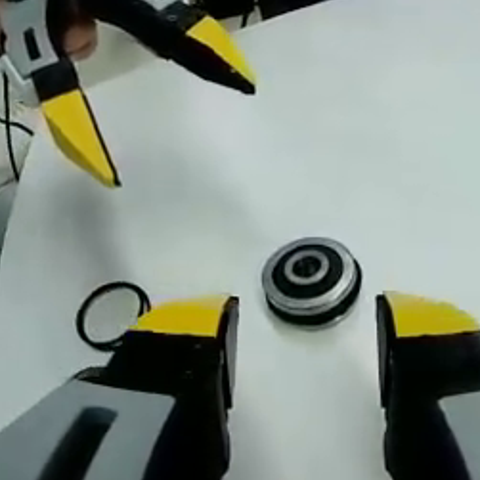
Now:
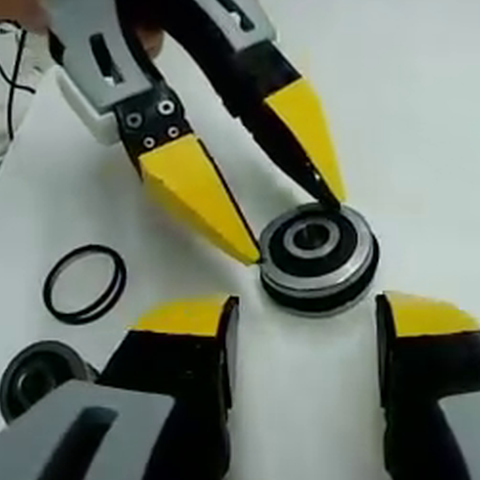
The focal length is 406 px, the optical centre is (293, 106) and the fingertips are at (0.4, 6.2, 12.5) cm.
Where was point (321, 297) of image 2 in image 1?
[317, 314]
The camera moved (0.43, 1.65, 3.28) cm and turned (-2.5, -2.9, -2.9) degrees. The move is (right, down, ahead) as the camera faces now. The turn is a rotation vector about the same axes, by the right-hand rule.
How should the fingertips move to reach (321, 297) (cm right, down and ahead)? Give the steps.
In image 1: (317, 314)
Lens distortion: too large to triangulate
Estimated depth ≈ 12.1 cm
Right of the camera ≈ 0.9 cm
Down from the camera ≈ 6.2 cm
From the fingertips = (right, down, depth) - fingertips = (0.9, 6.2, 12.1) - (0.4, 6.2, 12.5) = (0.5, 0.0, -0.4) cm
Between the fingers? yes
